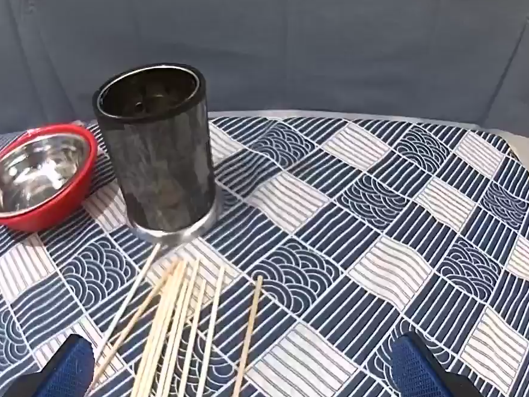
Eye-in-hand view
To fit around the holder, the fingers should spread 9.5 centimeters.
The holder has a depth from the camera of 31.4 centimeters.
